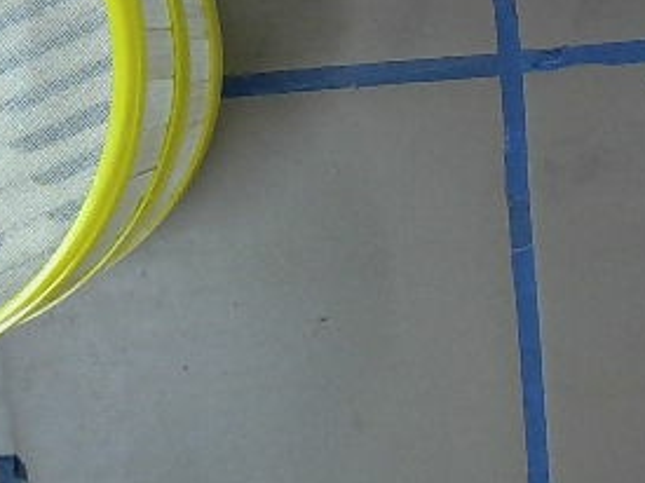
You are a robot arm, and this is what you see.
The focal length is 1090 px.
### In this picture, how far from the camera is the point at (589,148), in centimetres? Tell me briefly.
Measured from the camera, the point at (589,148) is 47.3cm away.

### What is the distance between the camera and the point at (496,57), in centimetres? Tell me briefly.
The point at (496,57) sits 47.1cm from the camera.

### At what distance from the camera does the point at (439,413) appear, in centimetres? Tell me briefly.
From the viewpoint of this photo, the point at (439,413) is 50.7cm away.

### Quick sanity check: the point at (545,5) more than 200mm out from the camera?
yes

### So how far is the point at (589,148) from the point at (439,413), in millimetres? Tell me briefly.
Straight-line distance, the point at (589,148) to the point at (439,413): 141mm.

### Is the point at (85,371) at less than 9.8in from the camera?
no

